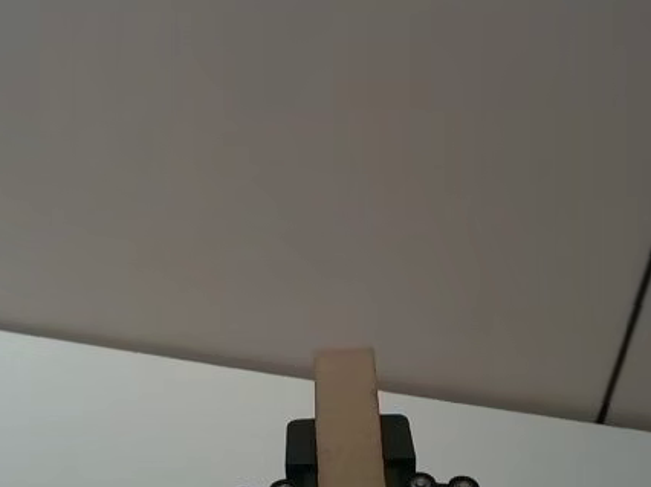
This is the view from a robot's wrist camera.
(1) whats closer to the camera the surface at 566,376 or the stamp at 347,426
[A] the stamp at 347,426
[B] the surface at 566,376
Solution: [A]
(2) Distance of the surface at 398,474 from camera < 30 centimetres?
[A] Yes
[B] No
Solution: [A]
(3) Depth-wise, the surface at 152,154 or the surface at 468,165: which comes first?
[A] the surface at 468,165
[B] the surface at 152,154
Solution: [A]
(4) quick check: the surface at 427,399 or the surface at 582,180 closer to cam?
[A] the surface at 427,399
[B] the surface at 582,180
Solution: [B]
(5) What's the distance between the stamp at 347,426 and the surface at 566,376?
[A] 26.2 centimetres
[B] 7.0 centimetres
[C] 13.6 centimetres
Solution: [A]
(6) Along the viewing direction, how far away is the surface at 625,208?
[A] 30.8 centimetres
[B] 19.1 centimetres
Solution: [A]
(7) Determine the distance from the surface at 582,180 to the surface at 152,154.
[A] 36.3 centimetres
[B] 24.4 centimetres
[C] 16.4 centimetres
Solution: [B]
